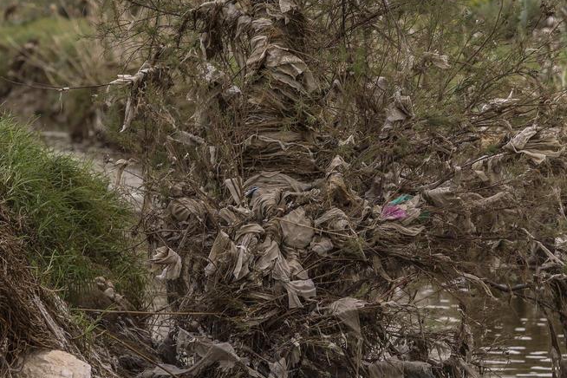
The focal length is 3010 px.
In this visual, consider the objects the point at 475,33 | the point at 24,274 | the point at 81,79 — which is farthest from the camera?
the point at 81,79

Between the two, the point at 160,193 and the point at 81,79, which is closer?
the point at 160,193

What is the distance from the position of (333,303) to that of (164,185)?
162 centimetres

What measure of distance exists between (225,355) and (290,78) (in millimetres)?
1617

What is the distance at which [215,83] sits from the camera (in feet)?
54.9

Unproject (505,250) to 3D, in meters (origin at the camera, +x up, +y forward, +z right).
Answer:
(-0.35, 17.20, 1.27)

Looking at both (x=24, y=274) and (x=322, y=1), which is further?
(x=322, y=1)

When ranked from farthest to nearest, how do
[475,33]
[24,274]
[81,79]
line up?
[81,79] → [475,33] → [24,274]

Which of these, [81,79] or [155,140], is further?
[81,79]

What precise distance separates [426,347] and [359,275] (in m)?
1.23

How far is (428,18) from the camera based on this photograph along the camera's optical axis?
18551mm

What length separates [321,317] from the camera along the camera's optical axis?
16241mm

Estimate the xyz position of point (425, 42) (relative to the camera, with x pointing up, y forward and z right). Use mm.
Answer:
(867, 17799, 837)

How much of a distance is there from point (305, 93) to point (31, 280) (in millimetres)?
2206

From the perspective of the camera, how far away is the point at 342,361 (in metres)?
16.9

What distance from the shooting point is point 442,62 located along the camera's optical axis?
1692 centimetres

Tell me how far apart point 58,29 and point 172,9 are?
110ft

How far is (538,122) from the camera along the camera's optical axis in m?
17.6

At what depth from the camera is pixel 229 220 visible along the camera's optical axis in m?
16.2

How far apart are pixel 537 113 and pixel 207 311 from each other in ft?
7.78

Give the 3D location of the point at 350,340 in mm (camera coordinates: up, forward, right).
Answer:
(-829, 16500, 368)

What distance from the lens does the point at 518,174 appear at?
680 inches

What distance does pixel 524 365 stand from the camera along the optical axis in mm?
23577
